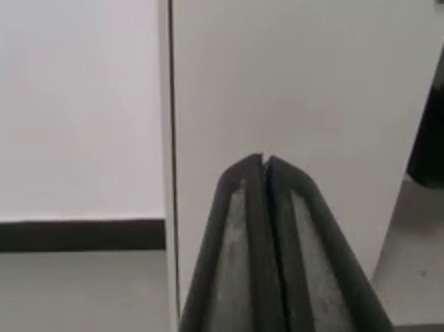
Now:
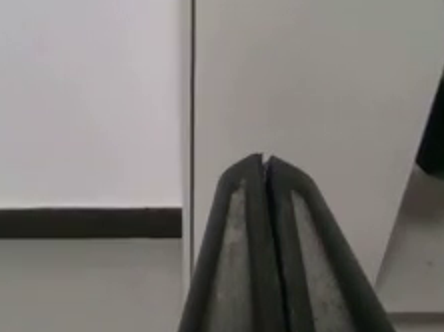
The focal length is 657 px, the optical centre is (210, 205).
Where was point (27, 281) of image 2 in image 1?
[10, 296]
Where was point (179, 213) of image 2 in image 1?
[162, 224]
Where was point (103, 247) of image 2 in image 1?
[88, 260]
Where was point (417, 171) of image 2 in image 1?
[408, 180]
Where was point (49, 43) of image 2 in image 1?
[27, 52]
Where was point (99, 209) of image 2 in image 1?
[83, 221]
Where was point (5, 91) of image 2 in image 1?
out of view
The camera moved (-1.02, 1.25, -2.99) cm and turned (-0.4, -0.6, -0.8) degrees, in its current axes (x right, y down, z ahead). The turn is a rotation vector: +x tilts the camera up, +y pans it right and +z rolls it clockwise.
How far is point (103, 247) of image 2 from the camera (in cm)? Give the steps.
Same point in image 1: (88, 260)
Lens distortion: small
Without the rotation = (88, 260) rotated by (0.4, 0.6, 0.8) degrees = (94, 254)
Parallax in x = 94 - 103 = -9 px, too small to triangulate
Estimated depth ≈ 129.3 cm
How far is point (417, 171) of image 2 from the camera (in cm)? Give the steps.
Same point in image 1: (408, 180)
Lens distortion: small
Without the rotation = (408, 180) rotated by (0.4, 0.6, 0.8) degrees = (416, 178)
Parallax in y = 178 - 171 = 7 px, too small to triangulate
Estimated depth ≈ 123.0 cm
